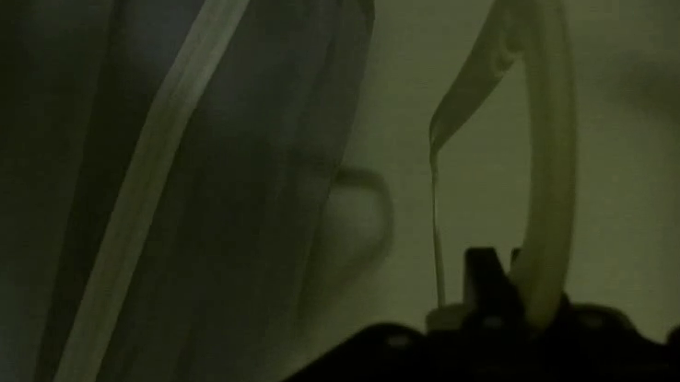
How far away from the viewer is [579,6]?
0.710 meters

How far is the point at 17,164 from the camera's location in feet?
1.117

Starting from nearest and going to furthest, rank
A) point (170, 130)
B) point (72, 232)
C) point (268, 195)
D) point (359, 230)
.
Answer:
point (72, 232)
point (170, 130)
point (268, 195)
point (359, 230)

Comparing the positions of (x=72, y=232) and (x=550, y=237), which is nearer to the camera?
(x=550, y=237)

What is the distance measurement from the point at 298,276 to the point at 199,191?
0.551ft

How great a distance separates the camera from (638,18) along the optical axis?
0.686 metres

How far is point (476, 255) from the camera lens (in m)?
0.161

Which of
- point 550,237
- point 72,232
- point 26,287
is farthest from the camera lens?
point 72,232

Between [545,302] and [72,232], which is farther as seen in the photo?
[72,232]

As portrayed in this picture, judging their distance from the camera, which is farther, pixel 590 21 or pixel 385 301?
pixel 590 21

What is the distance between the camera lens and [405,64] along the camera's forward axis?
731mm

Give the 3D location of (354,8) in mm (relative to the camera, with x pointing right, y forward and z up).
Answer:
(15, 697, 186)

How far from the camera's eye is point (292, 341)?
0.624 metres

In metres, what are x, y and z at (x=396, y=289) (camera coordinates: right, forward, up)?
(0.053, 0.625, -0.092)

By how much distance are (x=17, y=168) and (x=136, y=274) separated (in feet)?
0.437

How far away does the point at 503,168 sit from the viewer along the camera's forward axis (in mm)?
660

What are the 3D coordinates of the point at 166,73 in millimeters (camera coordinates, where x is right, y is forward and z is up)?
(-117, 472, 80)

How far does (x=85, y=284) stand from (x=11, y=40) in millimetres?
153

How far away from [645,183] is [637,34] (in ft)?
0.558

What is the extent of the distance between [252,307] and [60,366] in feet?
0.694

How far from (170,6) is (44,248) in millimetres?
183

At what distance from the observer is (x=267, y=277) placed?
1.970 ft

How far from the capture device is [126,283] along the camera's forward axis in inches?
17.50
